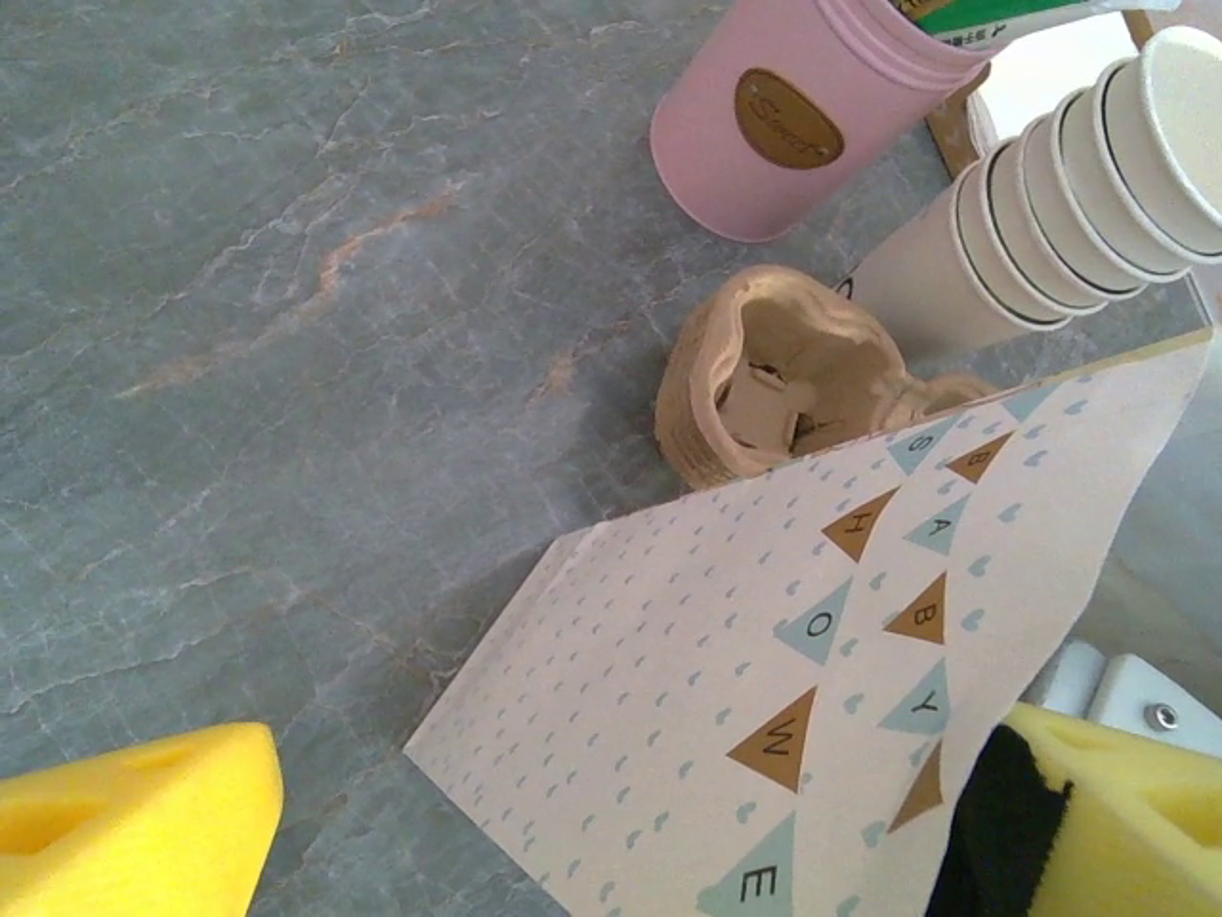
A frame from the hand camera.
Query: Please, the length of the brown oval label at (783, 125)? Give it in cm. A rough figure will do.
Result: Somewhere around 5 cm.
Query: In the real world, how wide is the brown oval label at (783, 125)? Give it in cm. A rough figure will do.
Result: Looks like 3 cm.
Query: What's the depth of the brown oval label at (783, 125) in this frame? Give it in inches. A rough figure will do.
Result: The brown oval label at (783, 125) sits about 14 in away.
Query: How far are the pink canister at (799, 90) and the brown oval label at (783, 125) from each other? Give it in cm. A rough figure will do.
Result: ~2 cm
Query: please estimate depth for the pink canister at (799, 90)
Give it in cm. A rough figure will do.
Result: The depth is 33 cm.
